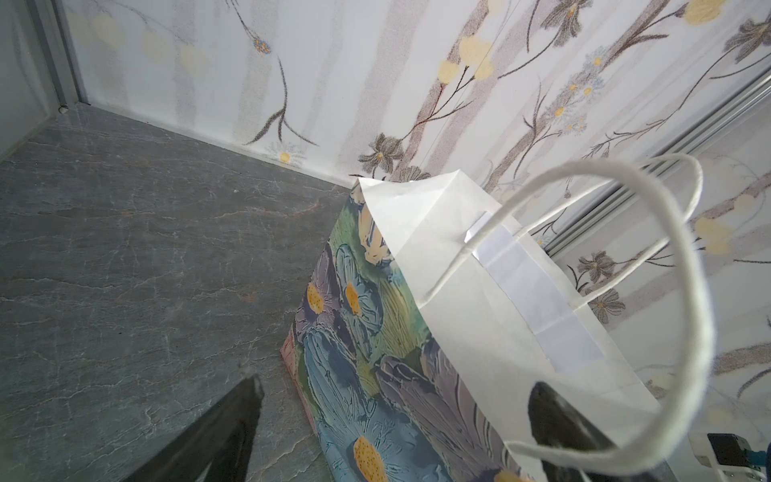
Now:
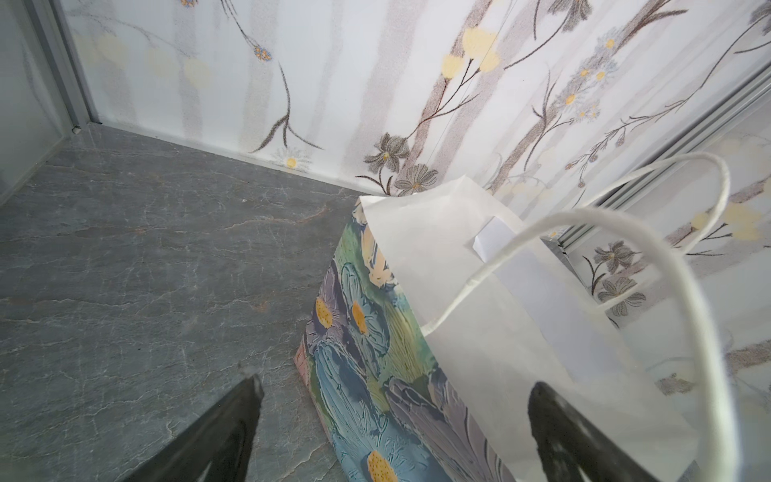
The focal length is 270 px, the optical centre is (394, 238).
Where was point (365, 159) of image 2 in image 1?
[359, 158]
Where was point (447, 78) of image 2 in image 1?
[443, 84]
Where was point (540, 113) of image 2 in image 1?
[530, 124]
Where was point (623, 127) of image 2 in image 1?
[607, 142]
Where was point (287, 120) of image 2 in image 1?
[283, 114]
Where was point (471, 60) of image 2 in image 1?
[467, 68]
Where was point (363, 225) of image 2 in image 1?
[361, 205]
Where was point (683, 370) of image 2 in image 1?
[658, 378]
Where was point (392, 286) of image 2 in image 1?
[388, 262]
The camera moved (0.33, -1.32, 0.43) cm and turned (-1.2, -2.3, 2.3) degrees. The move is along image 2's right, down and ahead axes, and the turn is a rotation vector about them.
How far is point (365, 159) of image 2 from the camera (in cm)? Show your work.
Same point in image 1: (359, 158)
Lens distortion: small
With the camera's turn undone = (359, 158) rotated by (1.2, 2.3, -2.3) degrees = (366, 153)
Disparity in y = 153 - 159 = -6 px, too small to triangulate
Depth by eye: about 58.7 cm
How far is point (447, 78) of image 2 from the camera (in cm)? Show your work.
Same point in image 1: (443, 84)
Lens distortion: small, but non-square pixels can throw off triangulation
Depth by eye: about 50.2 cm
